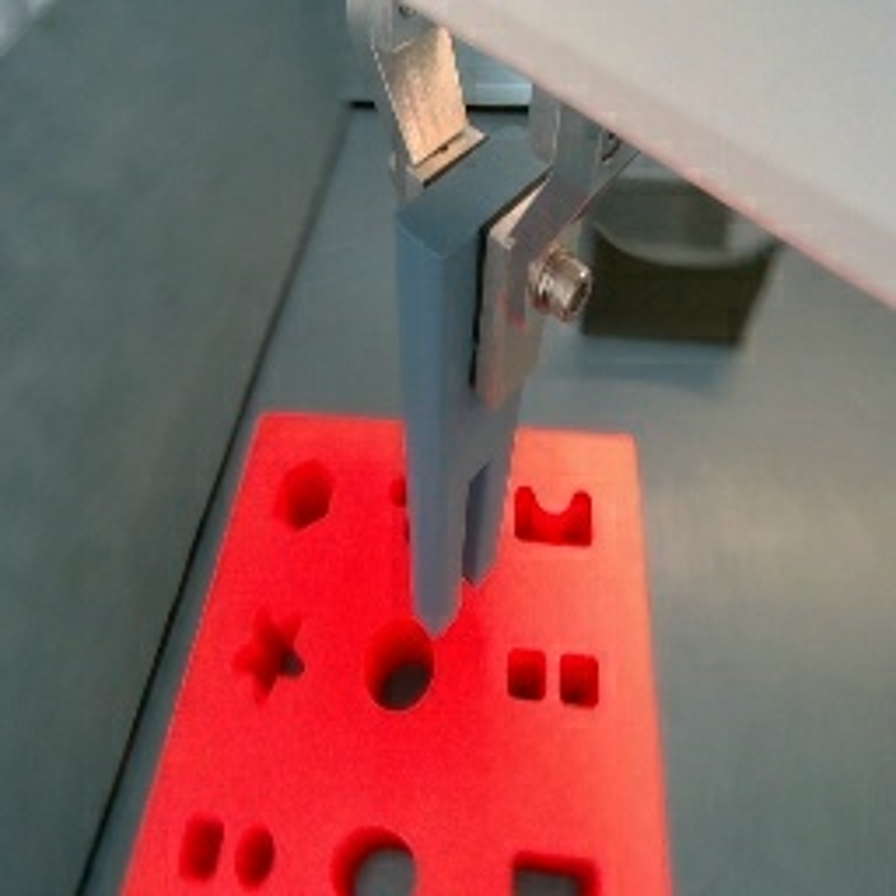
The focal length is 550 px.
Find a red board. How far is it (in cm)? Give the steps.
Position in the image: (530, 740)
Edges: (194, 656), (649, 656)
Size in the image = 649 - 194 = 455 px
Real size ≈ 22.7 cm
Distance from the camera = focal length · real size / size in the image = 550 · 22.7 / 455 = 27.4 cm
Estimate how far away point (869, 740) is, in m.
0.286
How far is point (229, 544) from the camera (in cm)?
30.7
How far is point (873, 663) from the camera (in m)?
0.303
